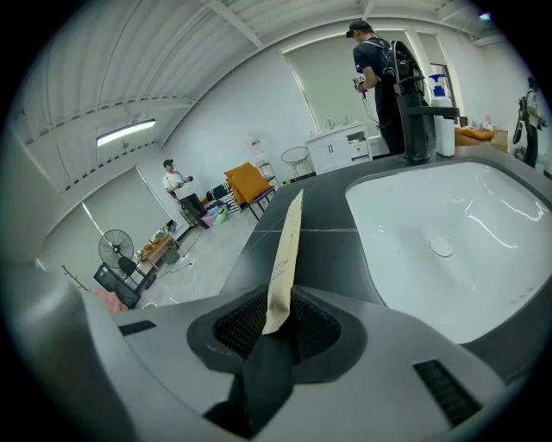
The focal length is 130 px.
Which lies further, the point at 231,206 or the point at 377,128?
the point at 231,206

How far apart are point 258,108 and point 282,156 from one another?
1.132 metres

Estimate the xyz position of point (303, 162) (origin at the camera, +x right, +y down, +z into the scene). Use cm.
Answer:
(50.4, -123.0, 250.5)

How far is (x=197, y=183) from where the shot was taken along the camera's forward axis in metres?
3.557

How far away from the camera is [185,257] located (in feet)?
7.451

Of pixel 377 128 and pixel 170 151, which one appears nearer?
pixel 377 128

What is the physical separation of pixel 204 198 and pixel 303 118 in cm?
353.2

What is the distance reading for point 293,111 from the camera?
2026 millimetres

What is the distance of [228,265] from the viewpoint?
1.562m

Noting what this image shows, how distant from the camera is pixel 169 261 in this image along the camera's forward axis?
225.6 cm

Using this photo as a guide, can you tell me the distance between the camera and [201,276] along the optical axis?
158.8 cm

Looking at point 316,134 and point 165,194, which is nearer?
point 316,134

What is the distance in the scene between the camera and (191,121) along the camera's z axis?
96.80 inches

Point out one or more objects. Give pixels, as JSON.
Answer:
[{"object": "package", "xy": [287, 251]}]

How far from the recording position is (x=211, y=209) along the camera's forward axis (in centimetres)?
289.6

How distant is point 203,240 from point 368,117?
408.4 centimetres

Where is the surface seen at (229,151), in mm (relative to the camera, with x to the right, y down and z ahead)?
(-1168, -1701, 2775)

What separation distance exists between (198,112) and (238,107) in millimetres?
1148
